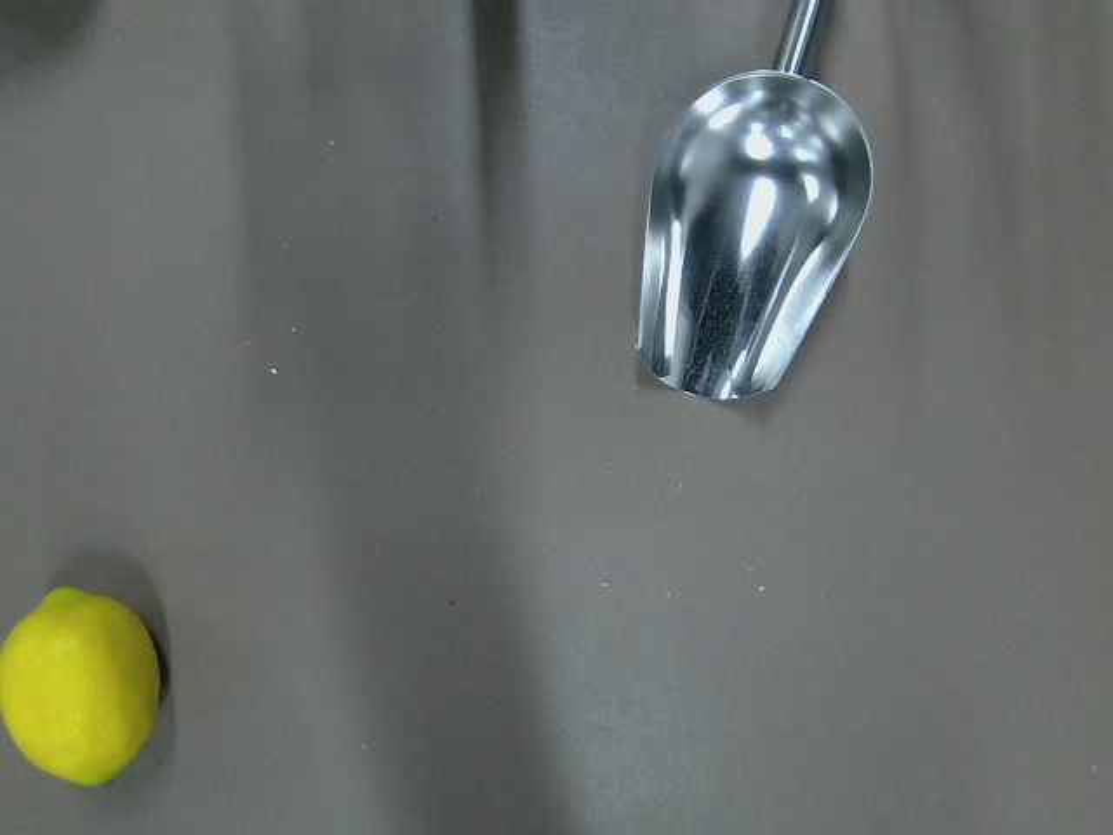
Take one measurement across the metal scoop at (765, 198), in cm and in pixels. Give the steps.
Physical size ≈ 9.7 cm
Endpoints: (655, 167), (861, 226)
Size in the image = √((861 − 655)² + (226 − 167)²) = 214 px
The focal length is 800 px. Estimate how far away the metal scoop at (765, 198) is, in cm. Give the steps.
Distance from the camera = focal length × physical size ÷ size in the image = 800 × 9.7 ÷ 214 = 36.3 cm
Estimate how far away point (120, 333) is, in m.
0.412
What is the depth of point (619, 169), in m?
0.404
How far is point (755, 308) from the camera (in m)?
0.379
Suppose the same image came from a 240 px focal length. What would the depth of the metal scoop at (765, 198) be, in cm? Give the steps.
Distance from the camera = focal length × physical size ÷ size in the image = 240 × 9.7 ÷ 214 = 10.9 cm
